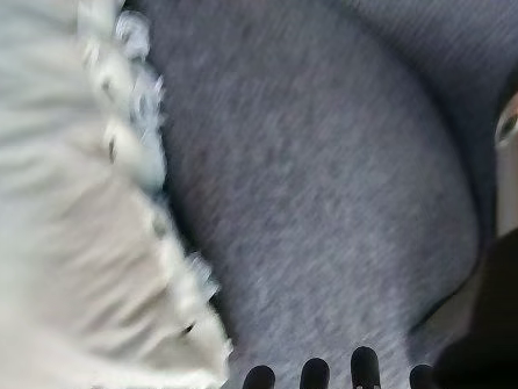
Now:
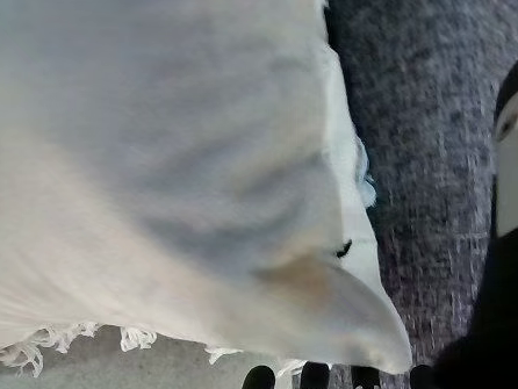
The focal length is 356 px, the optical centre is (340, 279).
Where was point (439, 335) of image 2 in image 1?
hidden
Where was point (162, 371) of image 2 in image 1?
out of view
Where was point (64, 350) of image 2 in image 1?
out of view
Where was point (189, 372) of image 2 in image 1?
out of view
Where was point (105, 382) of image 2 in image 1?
out of view
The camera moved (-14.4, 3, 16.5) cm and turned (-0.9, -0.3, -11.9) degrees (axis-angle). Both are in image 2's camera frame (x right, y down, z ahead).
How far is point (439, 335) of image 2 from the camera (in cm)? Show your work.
Match in image 1: hidden, so can't triangulate
Estimated depth: about 16.7 cm
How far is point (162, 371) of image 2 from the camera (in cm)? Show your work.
Match in image 1: out of view, so can't triangulate
Estimated depth: about 42.8 cm
